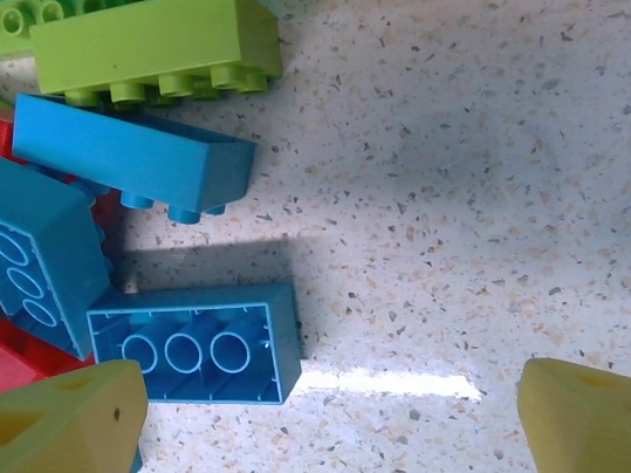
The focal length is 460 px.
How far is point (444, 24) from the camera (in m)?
0.13
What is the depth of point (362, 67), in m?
0.14
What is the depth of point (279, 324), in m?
0.14
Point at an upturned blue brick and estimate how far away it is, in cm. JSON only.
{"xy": [197, 342], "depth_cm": 13.9}
